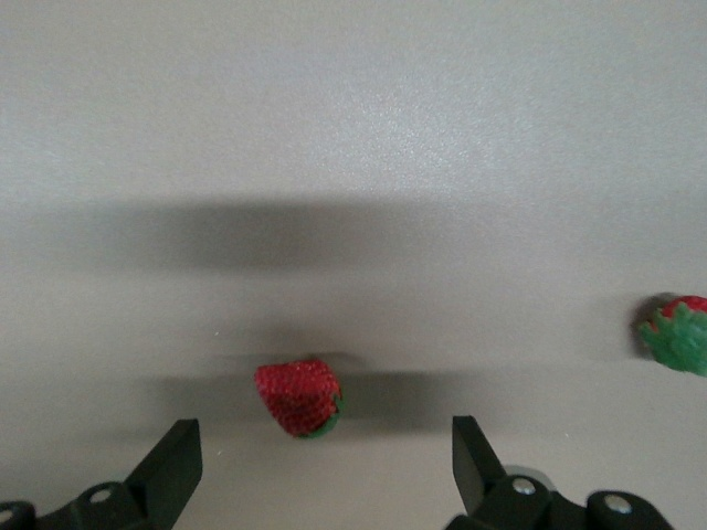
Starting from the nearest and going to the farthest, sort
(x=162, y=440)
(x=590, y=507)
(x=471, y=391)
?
(x=590, y=507), (x=162, y=440), (x=471, y=391)

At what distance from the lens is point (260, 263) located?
184 mm

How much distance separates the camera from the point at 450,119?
6.81 inches

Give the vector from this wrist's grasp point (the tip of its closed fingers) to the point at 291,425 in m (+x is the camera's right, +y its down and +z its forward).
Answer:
(-0.017, 0.007, 0.015)

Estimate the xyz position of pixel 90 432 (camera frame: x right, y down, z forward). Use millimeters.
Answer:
(-125, 78, 199)

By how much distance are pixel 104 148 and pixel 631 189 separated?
220 millimetres

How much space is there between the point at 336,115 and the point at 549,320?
12.8 centimetres

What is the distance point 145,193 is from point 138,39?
60 mm

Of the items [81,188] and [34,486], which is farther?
[34,486]

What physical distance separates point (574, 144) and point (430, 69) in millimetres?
67

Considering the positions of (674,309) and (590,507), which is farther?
(674,309)

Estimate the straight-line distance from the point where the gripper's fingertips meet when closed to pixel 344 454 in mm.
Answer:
48

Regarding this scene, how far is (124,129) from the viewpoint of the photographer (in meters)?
0.173

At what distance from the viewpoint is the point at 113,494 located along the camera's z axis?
0.339 feet

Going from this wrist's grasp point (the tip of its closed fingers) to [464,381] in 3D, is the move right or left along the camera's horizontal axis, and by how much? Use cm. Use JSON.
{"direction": "right", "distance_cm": 6.0}

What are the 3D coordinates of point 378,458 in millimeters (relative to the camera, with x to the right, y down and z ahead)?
(10, 91, 202)

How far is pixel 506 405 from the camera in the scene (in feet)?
0.647

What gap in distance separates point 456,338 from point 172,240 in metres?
0.131

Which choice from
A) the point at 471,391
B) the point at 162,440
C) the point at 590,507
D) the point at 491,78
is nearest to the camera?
the point at 590,507

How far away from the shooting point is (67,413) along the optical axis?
19.7cm

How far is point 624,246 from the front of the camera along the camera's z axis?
0.183m

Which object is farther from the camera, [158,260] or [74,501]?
[158,260]

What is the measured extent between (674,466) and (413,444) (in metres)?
0.126

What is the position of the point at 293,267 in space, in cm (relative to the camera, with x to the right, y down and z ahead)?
(-2.7, 0.0, 18.4)

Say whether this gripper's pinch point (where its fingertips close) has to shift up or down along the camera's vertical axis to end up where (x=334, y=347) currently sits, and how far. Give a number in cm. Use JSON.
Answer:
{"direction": "up", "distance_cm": 2.4}

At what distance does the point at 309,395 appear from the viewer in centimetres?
17.8

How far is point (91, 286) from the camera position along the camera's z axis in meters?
0.185
